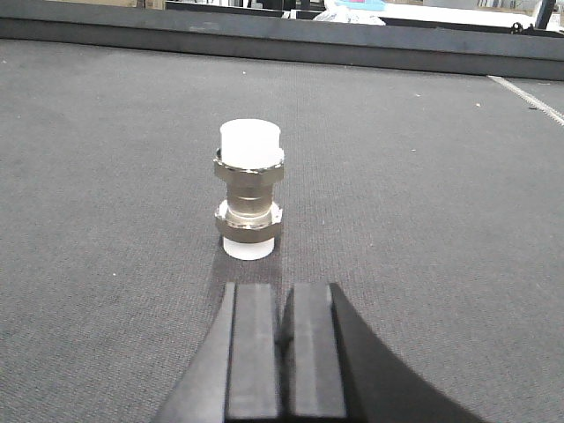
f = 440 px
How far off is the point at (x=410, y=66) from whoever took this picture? 84.8 centimeters
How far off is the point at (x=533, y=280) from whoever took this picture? 31.8 centimeters
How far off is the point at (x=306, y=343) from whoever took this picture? 8.8 centimeters
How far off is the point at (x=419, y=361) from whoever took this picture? 25.1 centimeters
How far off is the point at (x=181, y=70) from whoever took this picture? 74.1 centimeters
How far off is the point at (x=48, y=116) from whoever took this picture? 54.0 centimeters
